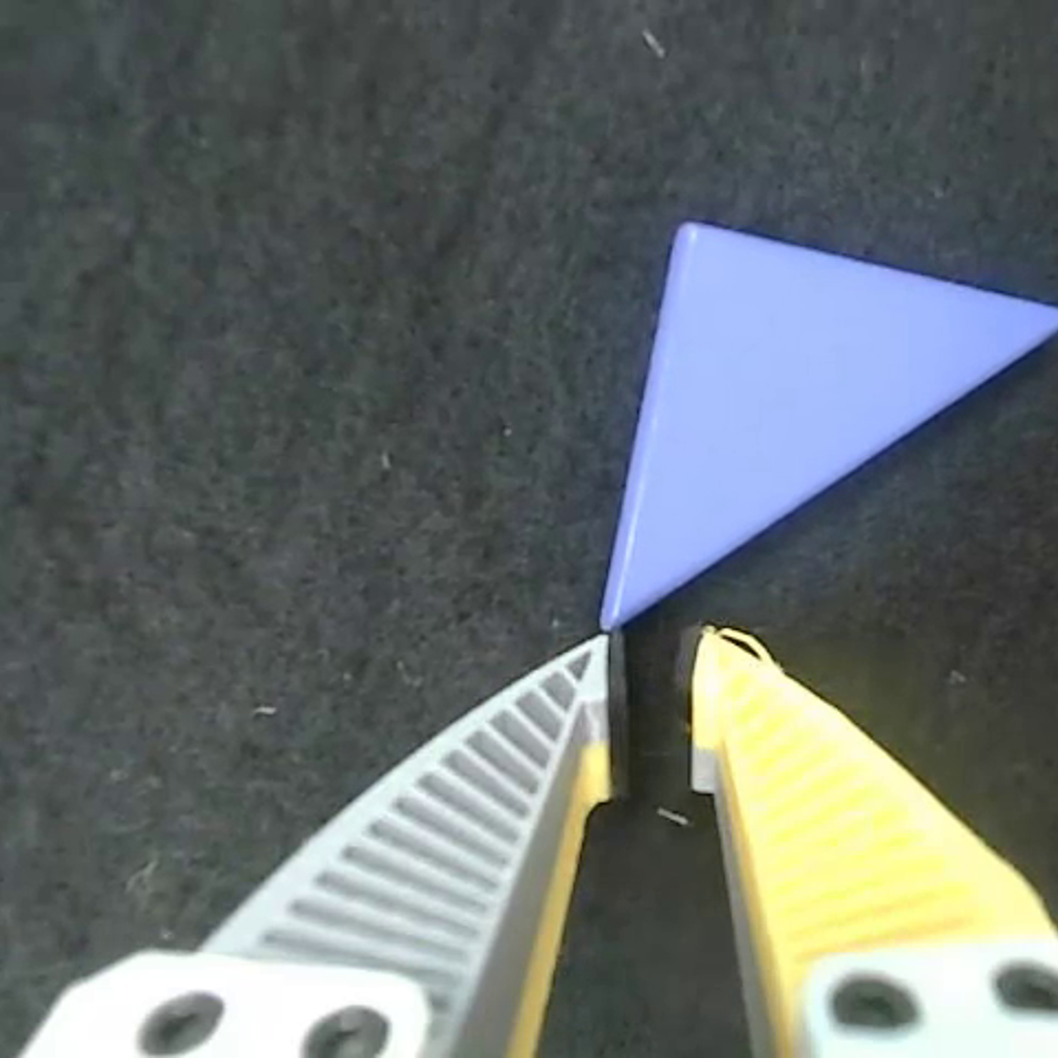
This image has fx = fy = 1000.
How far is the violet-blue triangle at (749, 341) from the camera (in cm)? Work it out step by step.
Actual span ≈ 3.5 cm
Endpoints: (676, 233), (840, 476)
Span in the image = sqrt((840 - 676)^2 + (476 - 233)^2) = 293 px
Depth = focal length * actual span / span in the image = 1000 * 3.5 / 293 = 11.9 cm
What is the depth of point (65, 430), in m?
0.118
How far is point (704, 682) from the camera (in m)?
0.118
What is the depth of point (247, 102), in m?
0.116
